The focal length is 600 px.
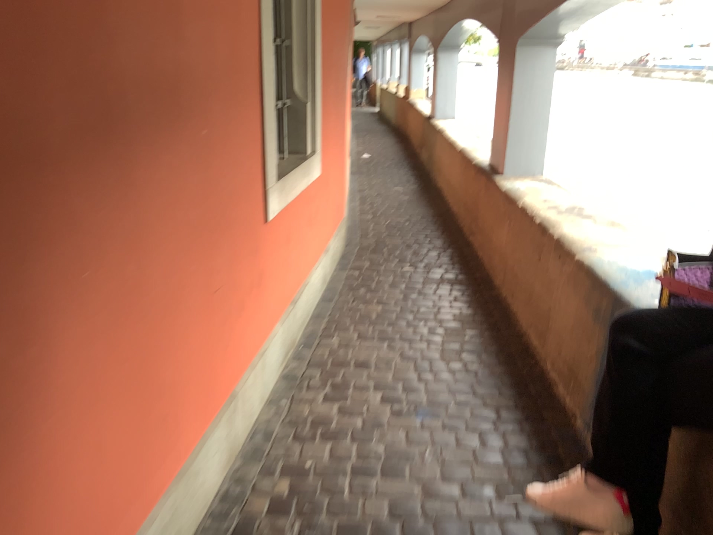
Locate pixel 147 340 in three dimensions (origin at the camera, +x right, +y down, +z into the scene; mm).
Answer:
(-493, 175, 1447)

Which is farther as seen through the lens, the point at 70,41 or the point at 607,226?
the point at 607,226

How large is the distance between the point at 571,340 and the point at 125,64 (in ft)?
6.15

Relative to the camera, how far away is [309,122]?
3.19m

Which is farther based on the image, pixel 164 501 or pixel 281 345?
pixel 281 345

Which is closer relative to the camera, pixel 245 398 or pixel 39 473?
pixel 39 473

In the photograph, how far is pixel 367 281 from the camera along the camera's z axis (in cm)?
388

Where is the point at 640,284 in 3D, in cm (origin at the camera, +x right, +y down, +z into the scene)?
(107, 6, 219)

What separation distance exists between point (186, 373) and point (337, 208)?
2.73 m

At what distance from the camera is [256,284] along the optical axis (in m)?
2.34

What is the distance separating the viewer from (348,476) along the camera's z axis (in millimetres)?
2051

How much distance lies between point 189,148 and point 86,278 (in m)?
0.56

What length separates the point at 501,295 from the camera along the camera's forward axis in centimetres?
350

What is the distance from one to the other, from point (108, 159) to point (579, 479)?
133 centimetres

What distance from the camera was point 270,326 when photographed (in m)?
2.59

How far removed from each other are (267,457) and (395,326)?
1.28m

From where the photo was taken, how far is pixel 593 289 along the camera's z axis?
2189 mm

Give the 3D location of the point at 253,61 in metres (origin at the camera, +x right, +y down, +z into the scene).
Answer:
(-0.34, -0.72, 2.08)

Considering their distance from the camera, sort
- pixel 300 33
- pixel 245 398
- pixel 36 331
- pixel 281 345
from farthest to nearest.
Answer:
pixel 300 33 → pixel 281 345 → pixel 245 398 → pixel 36 331

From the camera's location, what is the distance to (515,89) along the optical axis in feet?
12.5

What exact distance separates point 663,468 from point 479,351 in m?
1.47

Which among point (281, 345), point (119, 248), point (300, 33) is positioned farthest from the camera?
point (300, 33)

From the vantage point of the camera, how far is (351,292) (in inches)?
146
